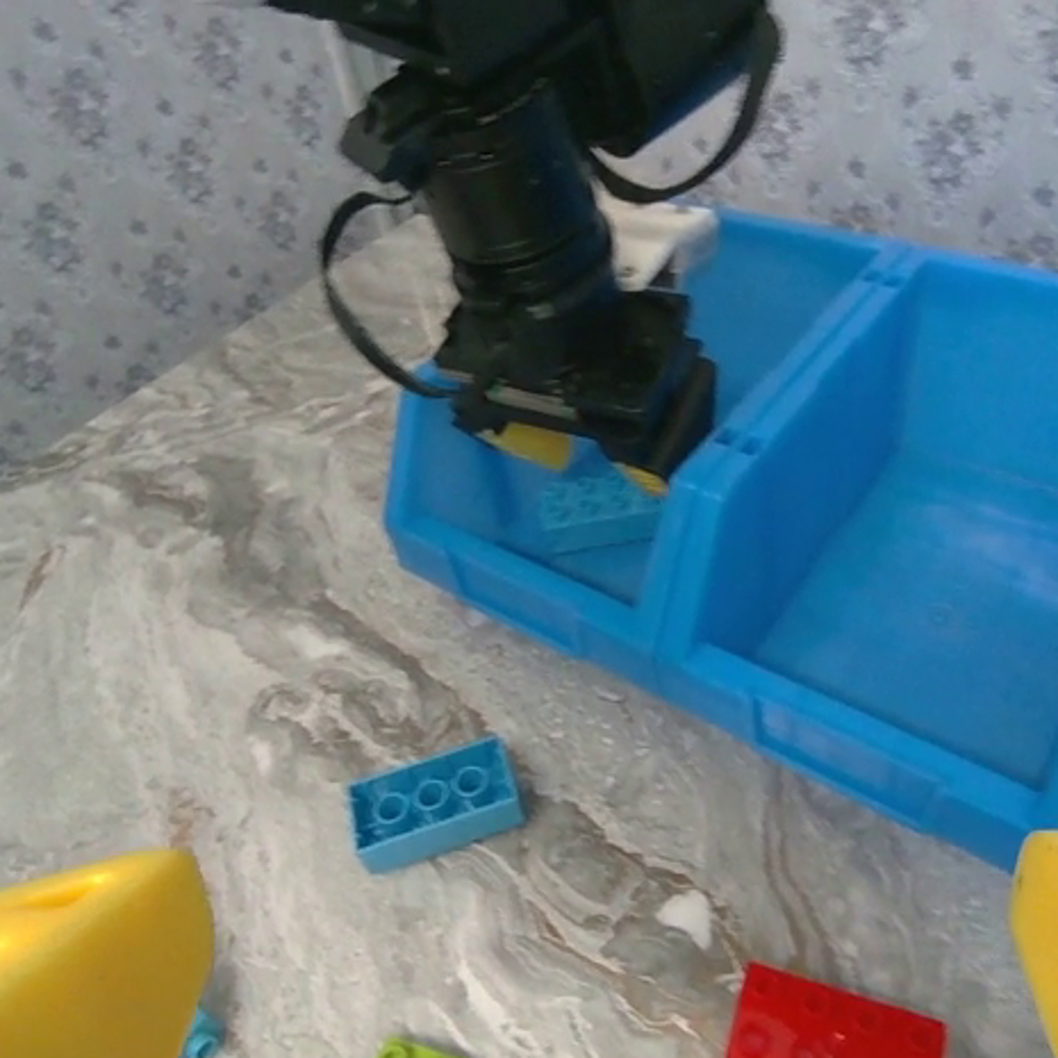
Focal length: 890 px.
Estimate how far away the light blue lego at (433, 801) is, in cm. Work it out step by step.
Actual span ≈ 3.7 cm
Endpoints: (419, 760), (449, 848)
Span in pixels = √((449 - 419)² + (848 - 760)²) = 93 px
Distance = focal length × actual span / span in pixels = 890 × 3.7 / 93 = 35.4 cm
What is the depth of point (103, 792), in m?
0.390
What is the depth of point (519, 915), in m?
0.331
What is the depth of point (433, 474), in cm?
41.3
